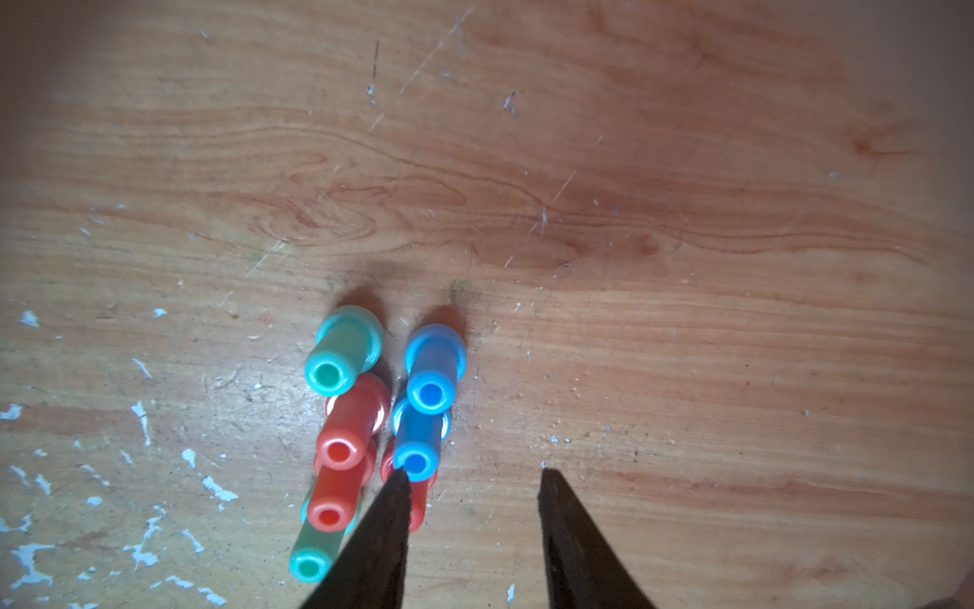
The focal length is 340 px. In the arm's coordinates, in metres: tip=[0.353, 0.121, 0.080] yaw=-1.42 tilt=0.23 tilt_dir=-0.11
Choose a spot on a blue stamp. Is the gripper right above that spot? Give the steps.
Blue stamp: pixel (421, 442)
Where the gripper would land: (471, 378)
Gap right in the image ≈ -0.020 m
Gap up in the image ≈ -0.007 m
Image right, in the arm's axes = (cos(yaw), sin(yaw)) = (cos(-1.42), sin(-1.42)) = (0.150, -0.989)
Image up, in the arm's axes = (-sin(yaw), cos(yaw)) = (0.989, 0.150)
Move = gap right · image right + gap up · image up = -0.020 · (0.150, -0.989) + (-0.007) · (0.989, 0.150) = (-0.010, 0.019) m
Goal = tip + move = (0.353, 0.121) + (-0.010, 0.019) = (0.343, 0.140) m
Length of the move = √((-0.010)² + 0.019²) = 0.021 m
Lined up (within 0.02 m)? 0.021 ≥ 0.02, so no
